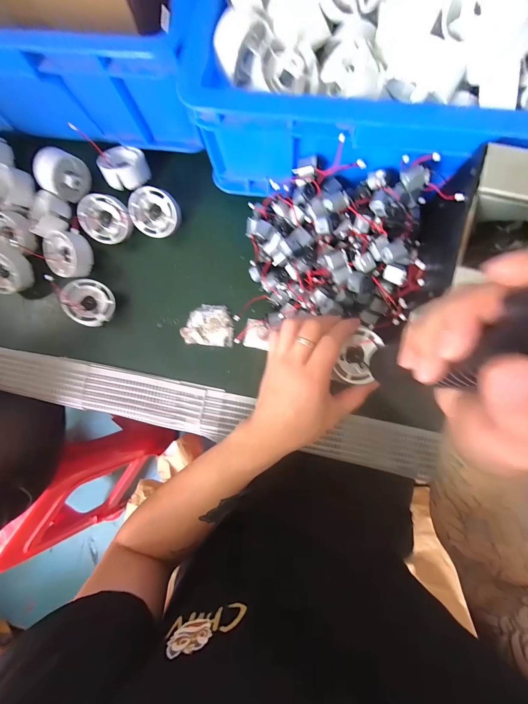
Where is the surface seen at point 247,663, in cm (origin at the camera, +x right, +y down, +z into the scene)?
(-2.5, 48.9, 44.4)

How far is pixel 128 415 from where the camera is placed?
387mm

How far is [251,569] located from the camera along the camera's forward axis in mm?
498

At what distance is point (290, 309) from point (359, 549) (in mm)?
455

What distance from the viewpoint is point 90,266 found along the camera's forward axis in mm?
364

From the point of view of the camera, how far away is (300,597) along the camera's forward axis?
49.0 centimetres

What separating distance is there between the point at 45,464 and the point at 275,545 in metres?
0.474

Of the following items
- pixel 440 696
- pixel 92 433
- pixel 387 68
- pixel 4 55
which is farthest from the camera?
pixel 92 433

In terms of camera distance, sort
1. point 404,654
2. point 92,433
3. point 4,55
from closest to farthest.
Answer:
point 4,55 < point 404,654 < point 92,433

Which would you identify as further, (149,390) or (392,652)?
(392,652)

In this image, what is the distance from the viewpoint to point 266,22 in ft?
0.810

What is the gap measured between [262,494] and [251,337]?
34.2 cm

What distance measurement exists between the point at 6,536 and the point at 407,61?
38.80 inches

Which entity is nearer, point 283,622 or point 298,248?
point 298,248

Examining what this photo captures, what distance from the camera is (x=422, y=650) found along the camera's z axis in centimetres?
41.7

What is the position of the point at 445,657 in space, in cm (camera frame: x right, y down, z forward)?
(25.6, 43.2, 40.1)

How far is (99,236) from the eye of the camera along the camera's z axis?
1.179ft

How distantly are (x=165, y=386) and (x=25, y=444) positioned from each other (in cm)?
34.2

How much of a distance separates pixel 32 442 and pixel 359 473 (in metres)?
0.611

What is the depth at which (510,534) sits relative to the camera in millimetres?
225

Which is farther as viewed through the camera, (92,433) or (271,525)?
(92,433)

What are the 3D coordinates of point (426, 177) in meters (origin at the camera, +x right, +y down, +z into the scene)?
(0.151, -0.161, 0.262)

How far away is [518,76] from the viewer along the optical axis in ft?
0.688
